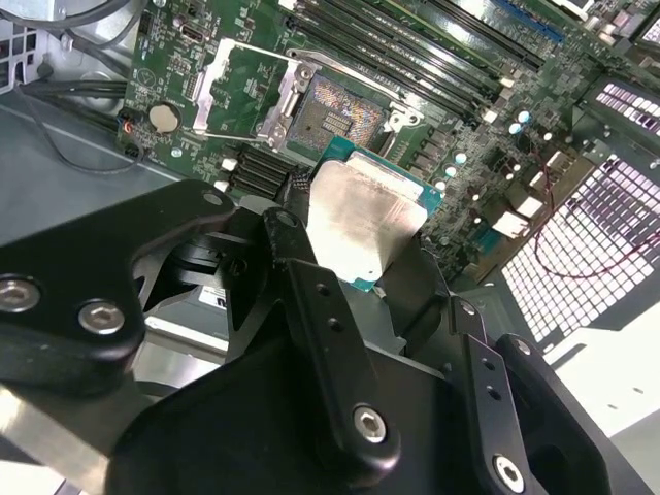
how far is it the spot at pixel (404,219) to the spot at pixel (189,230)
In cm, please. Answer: 8 centimetres
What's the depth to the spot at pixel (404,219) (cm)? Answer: 15 centimetres
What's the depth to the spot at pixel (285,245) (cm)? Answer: 10 centimetres
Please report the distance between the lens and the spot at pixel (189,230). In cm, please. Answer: 9 centimetres
